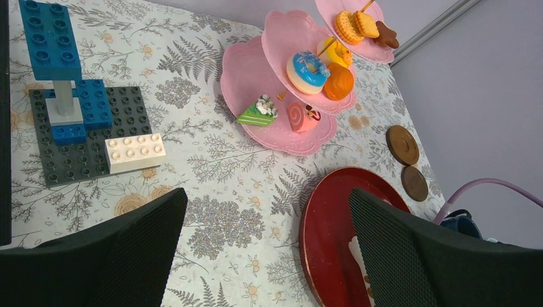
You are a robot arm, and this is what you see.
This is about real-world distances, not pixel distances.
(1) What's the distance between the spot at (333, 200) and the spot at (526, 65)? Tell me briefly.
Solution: It's about 55.5 centimeters.
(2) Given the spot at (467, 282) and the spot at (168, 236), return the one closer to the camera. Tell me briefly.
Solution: Should be the spot at (467, 282).
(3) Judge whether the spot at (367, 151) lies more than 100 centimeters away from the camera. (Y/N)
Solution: N.
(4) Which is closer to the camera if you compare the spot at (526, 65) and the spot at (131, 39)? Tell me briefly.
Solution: The spot at (131, 39) is nearer the lens.
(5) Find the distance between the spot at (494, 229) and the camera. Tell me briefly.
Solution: Approximately 69.1 centimeters.
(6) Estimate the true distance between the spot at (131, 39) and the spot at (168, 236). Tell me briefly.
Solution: Best guess: 43.1 centimeters.
